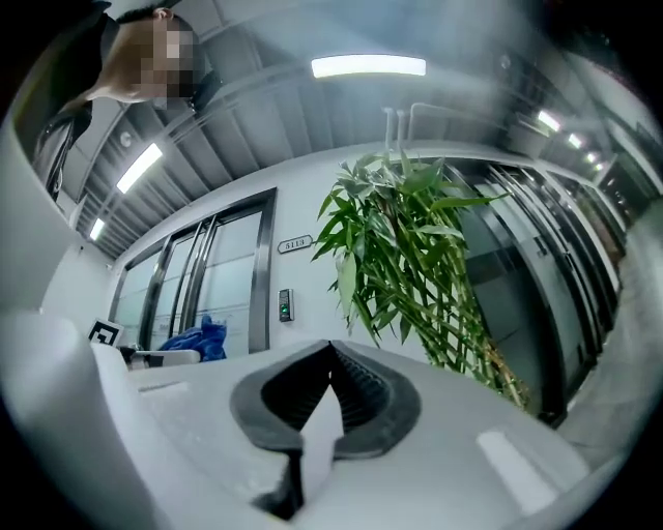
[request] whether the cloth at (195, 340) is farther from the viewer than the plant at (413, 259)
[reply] nope
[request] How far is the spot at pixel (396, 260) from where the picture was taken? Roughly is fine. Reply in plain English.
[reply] From the lens, the spot at pixel (396, 260) is about 0.4 metres away.
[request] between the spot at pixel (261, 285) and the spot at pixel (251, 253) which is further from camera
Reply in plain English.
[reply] Of the spot at pixel (261, 285) and the spot at pixel (251, 253), the one with the larger depth is the spot at pixel (251, 253).
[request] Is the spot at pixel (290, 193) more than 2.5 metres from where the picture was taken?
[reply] nope
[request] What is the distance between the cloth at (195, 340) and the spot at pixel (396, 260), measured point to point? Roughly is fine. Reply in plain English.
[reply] Measured point to point, the cloth at (195, 340) and the spot at pixel (396, 260) are 0.5 metres apart.
